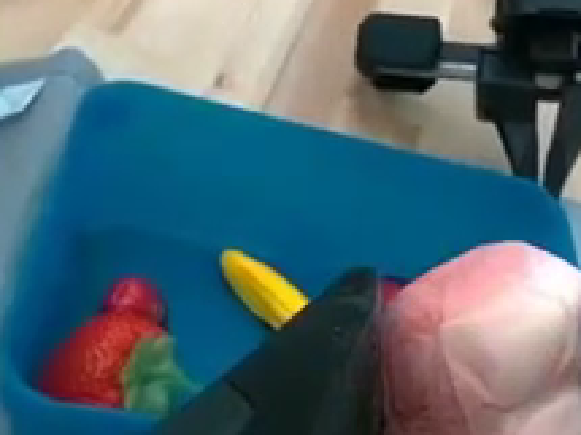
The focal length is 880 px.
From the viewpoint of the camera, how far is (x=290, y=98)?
17.34 inches

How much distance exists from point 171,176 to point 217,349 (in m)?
0.067

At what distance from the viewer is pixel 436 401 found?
0.096 metres

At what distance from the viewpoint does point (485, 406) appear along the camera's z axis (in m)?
0.094

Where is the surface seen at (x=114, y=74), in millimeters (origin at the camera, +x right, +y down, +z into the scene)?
(-80, -67, 414)

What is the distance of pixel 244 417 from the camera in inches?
2.75

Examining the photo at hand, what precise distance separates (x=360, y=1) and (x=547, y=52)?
6.25 inches

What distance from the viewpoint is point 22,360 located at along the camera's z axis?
0.301 meters

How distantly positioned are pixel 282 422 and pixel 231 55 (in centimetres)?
39.4

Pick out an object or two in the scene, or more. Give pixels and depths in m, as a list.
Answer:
- pink toy fruit [495,387]: 0.093 m
- red strawberry [106,355]: 0.309 m

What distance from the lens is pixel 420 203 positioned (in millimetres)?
336

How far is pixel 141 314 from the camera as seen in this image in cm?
32.7

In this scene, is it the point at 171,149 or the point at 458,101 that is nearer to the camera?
the point at 171,149

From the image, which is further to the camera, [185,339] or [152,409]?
[185,339]

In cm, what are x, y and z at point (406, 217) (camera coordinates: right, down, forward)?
(4.6, 0.0, 34.0)

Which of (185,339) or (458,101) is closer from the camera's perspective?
(185,339)

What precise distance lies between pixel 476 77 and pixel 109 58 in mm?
173

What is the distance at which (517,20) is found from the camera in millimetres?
377
